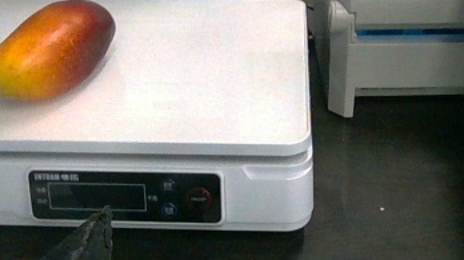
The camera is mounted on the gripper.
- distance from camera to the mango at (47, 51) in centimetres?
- Roughly 37.6cm.
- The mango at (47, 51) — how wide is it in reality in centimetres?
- Roughly 6.0cm.
